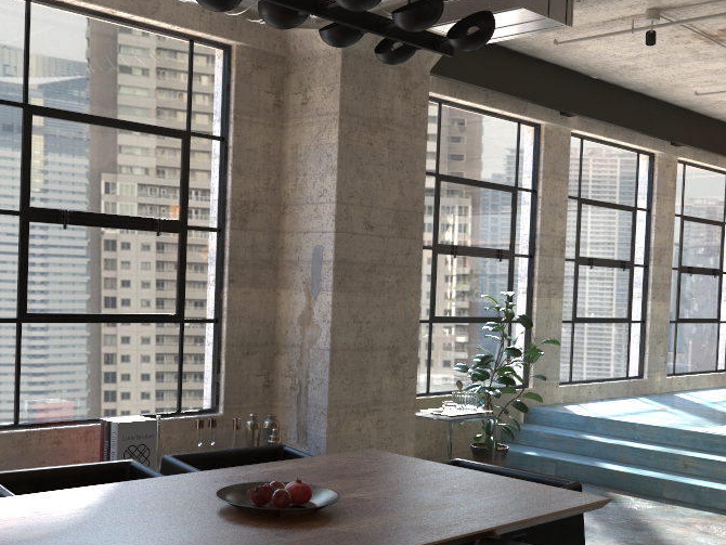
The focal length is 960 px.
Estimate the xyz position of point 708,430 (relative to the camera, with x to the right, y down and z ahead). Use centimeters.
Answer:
(285, 131, 797)

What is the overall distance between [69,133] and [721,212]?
8.97 metres

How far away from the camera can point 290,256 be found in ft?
22.3

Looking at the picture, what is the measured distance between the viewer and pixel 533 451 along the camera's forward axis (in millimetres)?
8413

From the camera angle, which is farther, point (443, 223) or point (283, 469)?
point (443, 223)

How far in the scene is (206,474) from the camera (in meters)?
3.85

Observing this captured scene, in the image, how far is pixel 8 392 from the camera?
5.53 meters

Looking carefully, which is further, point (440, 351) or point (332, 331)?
point (440, 351)

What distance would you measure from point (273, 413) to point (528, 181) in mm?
3730

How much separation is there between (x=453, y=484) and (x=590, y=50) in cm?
563

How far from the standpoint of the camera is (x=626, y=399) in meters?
10.2

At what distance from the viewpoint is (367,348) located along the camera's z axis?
6760 mm

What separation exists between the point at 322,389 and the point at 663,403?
4.83 meters

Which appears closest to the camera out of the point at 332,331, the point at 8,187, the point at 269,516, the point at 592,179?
the point at 269,516

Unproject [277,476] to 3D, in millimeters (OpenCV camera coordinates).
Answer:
(-346, 829, 3868)

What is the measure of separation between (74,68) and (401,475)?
11.0ft

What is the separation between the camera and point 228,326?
659cm

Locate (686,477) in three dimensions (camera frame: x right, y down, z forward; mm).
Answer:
(2519, 1597, 7490)

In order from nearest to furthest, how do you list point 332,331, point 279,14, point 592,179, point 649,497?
point 279,14
point 332,331
point 649,497
point 592,179

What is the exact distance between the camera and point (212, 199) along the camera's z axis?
657 centimetres

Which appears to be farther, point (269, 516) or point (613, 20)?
point (613, 20)

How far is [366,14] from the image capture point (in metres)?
3.62

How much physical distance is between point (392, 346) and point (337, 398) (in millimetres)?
645
